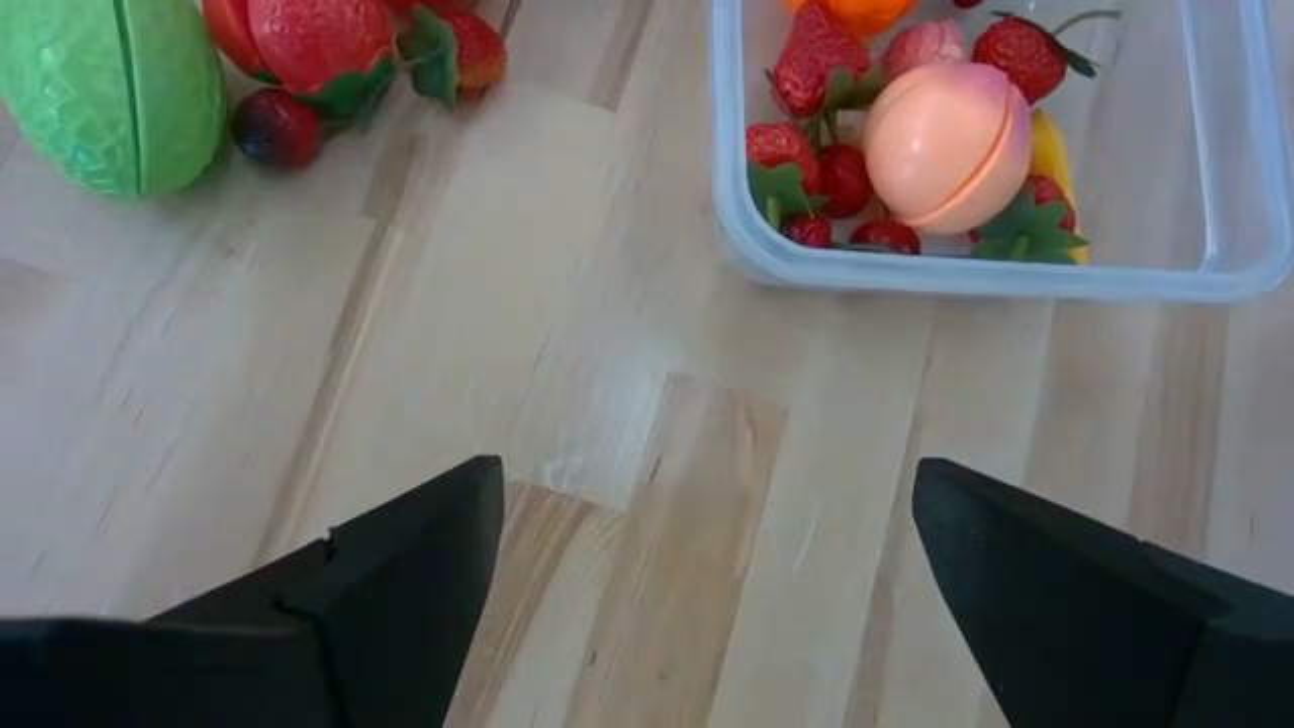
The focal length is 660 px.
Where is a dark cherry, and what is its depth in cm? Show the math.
Pixel: (273, 128)
Endpoints: (259, 161), (295, 100)
Size in pixels = sqrt((295 - 259)^2 + (161 - 100)^2) = 71 px
Actual size ≈ 2.1 cm
Depth = focal length * actual size / size in pixels = 660 * 2.1 / 71 = 19.5 cm
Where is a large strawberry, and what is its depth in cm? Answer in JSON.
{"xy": [324, 37], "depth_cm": 18.1}
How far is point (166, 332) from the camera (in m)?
0.194
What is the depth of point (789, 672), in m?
0.211
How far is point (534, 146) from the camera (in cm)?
22.1
